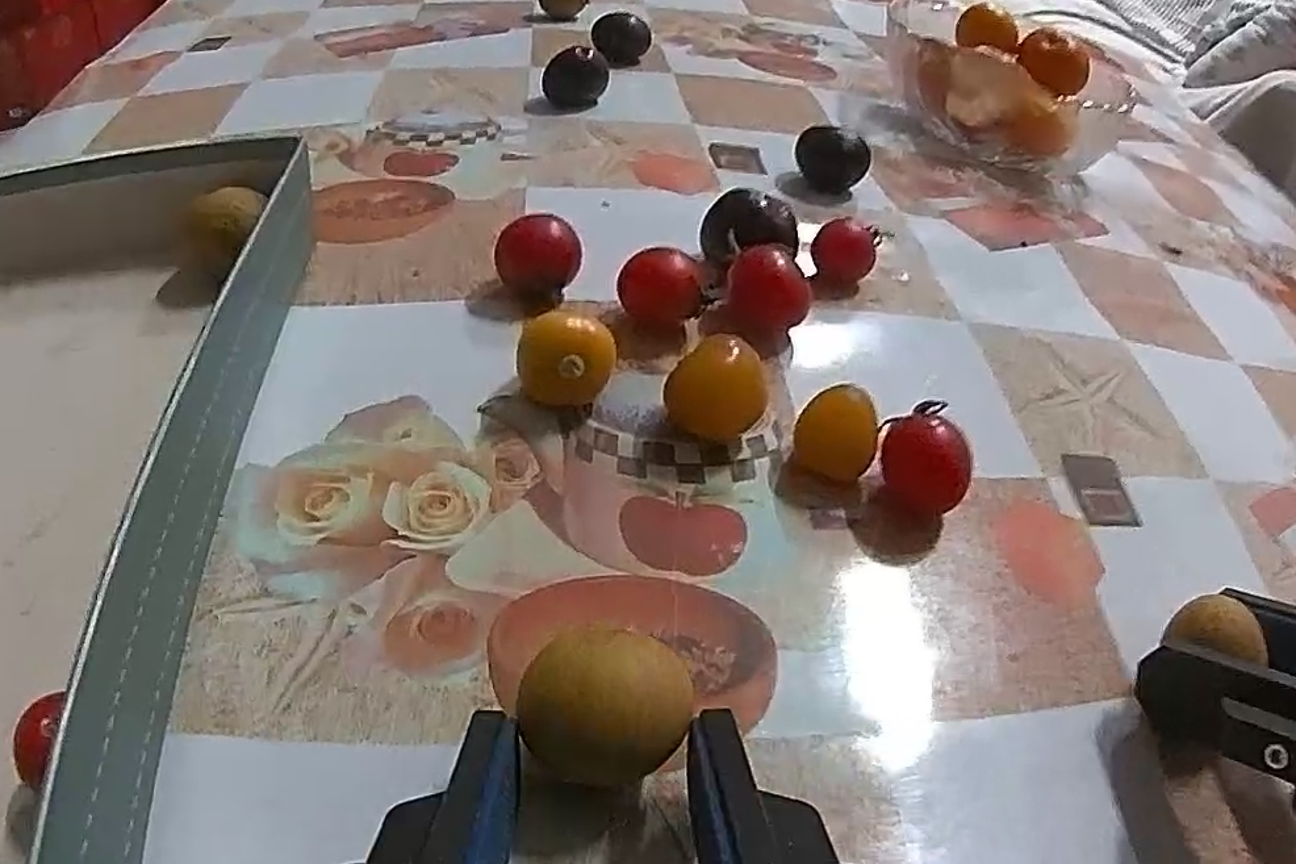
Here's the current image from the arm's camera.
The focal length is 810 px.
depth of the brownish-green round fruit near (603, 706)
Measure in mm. 110 mm
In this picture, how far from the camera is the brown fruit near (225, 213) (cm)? 18.6 cm
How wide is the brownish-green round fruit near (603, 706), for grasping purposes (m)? 0.025 m
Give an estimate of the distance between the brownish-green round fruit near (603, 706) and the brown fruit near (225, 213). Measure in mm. 166 mm
